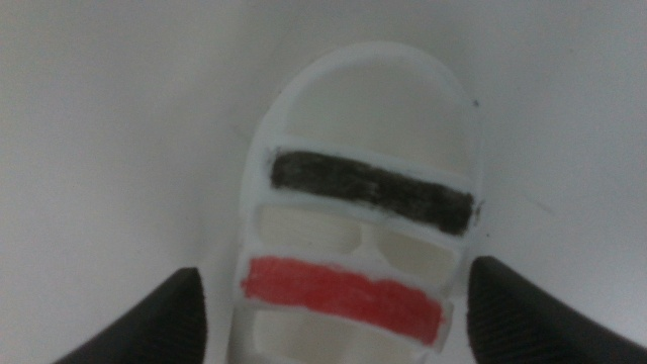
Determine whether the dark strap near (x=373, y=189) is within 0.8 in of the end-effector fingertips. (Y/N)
N
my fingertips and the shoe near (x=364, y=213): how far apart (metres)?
Close to 0.037 m.
